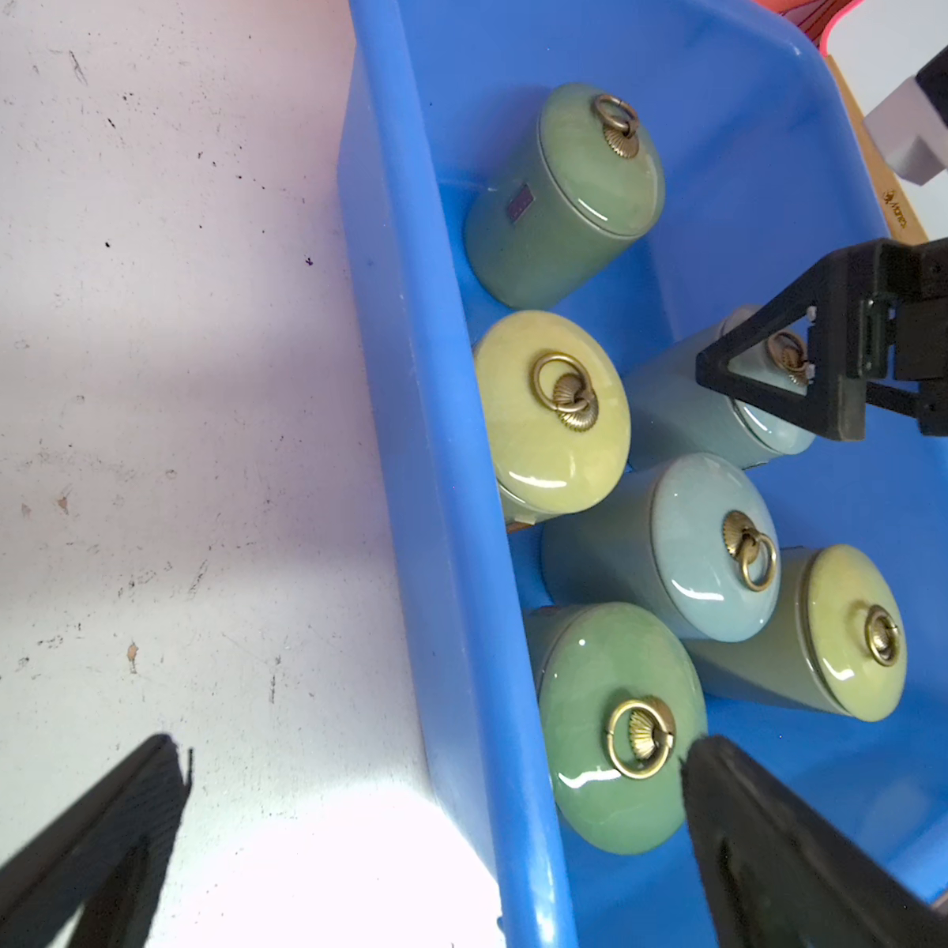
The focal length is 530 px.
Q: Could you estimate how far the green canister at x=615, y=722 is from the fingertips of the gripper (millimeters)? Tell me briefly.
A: Looks like 118 mm.
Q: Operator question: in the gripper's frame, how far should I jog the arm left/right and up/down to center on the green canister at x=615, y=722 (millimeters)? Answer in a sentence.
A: Move the gripper 65 mm to the right and 73 mm down.
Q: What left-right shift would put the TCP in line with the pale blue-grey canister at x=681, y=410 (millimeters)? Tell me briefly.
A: Close to 135 mm to the right.
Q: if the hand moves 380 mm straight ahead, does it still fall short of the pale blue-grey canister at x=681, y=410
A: No.
